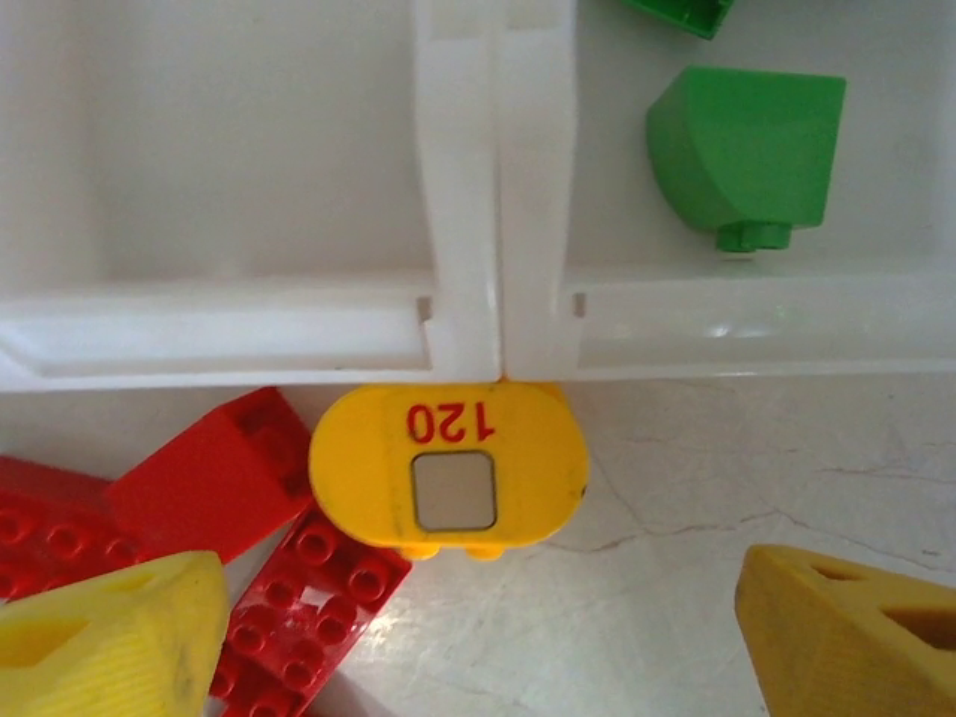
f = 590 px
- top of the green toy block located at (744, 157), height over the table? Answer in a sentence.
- Measured up from the table, the highest point of the green toy block located at (744, 157) is at 0.034 m.
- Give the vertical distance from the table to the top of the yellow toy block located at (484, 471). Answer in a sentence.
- The top of the yellow toy block located at (484, 471) is 0.032 m above the table.
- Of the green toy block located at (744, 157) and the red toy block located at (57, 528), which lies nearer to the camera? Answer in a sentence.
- Of the green toy block located at (744, 157) and the red toy block located at (57, 528), the lower depth value goes to the green toy block.
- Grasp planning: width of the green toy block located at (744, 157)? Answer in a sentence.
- The green toy block located at (744, 157) has a width of 0.040 m.
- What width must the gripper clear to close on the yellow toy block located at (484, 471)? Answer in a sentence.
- The estimated width of the yellow toy block located at (484, 471) is 0.037 m.
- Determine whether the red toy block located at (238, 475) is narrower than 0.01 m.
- no
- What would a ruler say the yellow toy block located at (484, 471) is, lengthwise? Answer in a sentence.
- At full length, the yellow toy block located at (484, 471) measures close to 0.063 m.
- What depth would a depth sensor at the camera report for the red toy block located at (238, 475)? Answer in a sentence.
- In this image, the depth of the red toy block located at (238, 475) is roughly 0.136 m.
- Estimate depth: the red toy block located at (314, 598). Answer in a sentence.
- The red toy block located at (314, 598) is at a depth of 0.151 m.
